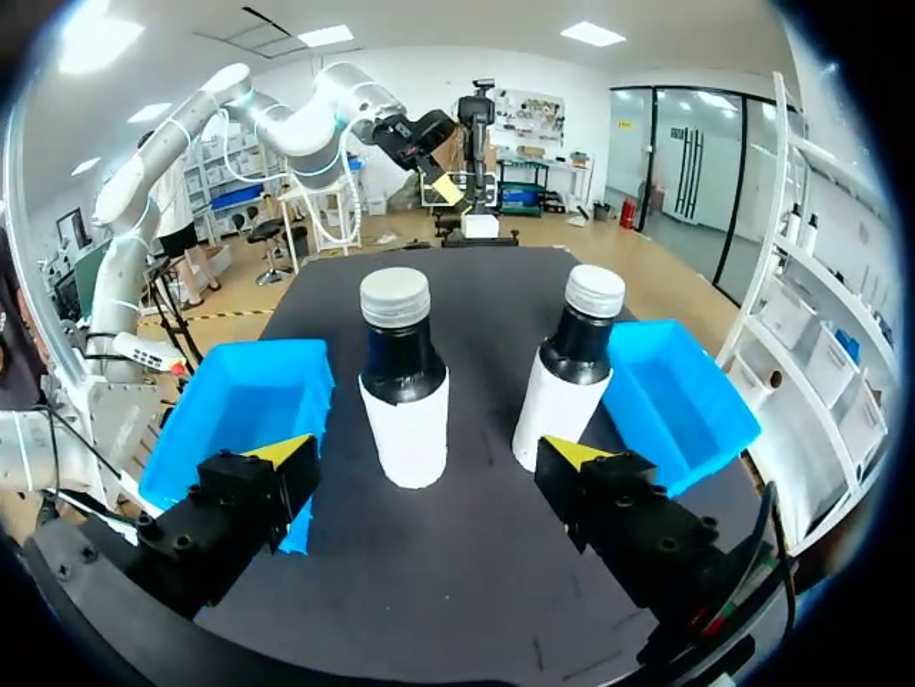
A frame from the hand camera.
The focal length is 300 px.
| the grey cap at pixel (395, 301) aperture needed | 3.8 centimeters |
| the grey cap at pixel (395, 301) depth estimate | 15.6 centimeters |
